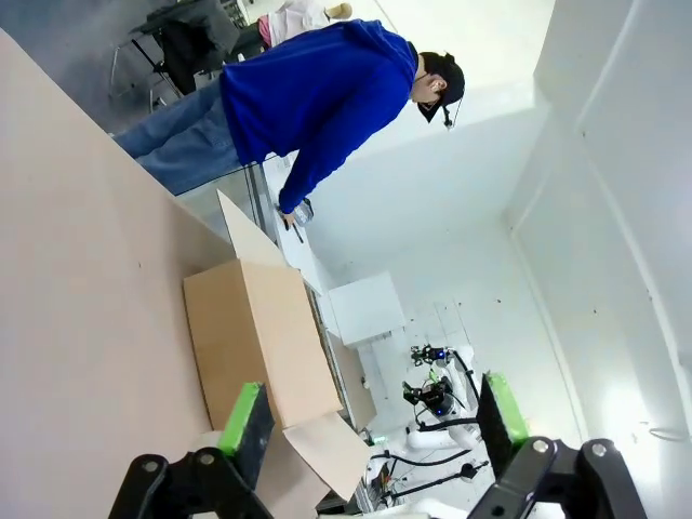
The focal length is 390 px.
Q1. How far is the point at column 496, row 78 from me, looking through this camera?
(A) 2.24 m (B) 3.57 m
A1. (A) 2.24 m

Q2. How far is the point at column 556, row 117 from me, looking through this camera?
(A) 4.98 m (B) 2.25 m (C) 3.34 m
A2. (B) 2.25 m

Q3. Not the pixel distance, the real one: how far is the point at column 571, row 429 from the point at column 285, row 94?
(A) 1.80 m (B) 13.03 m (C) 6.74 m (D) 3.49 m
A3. (D) 3.49 m

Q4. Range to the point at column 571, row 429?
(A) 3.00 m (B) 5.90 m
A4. (A) 3.00 m

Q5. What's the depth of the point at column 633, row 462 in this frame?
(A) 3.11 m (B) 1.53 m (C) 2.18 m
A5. (C) 2.18 m

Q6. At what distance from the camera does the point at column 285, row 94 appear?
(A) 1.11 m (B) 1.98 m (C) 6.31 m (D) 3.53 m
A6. (A) 1.11 m

